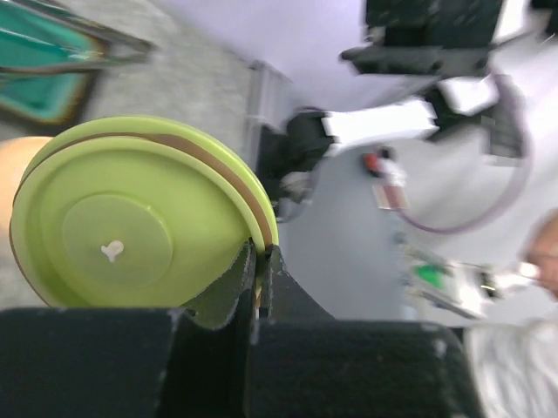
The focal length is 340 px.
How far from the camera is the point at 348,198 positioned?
826mm

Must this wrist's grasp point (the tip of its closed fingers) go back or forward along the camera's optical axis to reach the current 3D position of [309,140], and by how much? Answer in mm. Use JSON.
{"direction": "forward", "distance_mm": 384}

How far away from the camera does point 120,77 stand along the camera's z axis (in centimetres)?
50.5

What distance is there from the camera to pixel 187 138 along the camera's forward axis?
12.6cm

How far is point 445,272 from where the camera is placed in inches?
41.77

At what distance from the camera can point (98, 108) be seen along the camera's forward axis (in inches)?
18.16

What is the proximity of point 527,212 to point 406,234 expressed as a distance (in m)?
0.689

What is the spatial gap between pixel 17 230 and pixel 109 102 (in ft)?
1.313

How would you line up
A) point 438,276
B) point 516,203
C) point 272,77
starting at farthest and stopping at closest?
point 516,203, point 438,276, point 272,77

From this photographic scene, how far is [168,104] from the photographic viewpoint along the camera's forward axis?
54.9 centimetres

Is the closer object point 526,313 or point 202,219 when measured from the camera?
point 202,219

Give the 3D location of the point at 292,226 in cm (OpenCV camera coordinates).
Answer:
(2.8, 3.0, 64.5)

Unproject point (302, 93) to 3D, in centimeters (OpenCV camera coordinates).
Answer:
(6.1, -29.7, 86.0)

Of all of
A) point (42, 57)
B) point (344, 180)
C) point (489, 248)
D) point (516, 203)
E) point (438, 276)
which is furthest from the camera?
point (489, 248)

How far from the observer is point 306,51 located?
766 millimetres

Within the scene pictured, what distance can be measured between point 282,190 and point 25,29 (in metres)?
0.436

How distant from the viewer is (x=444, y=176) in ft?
4.298

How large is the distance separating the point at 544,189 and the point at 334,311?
1091 mm

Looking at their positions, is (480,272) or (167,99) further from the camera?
(480,272)

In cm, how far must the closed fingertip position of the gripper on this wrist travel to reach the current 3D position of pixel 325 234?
57.1

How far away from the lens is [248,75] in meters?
0.732

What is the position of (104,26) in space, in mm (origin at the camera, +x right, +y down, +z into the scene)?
(-258, -275, 501)

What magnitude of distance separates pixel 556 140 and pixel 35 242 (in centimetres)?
143.8

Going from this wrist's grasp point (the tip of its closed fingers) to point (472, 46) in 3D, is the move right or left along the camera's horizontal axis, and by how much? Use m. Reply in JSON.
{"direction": "right", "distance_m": 0.154}

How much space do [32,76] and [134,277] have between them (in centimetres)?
38.9

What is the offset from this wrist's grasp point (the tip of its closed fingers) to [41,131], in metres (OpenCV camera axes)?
(-0.256, -0.107, 0.225)

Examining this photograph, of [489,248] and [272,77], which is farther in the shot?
[489,248]
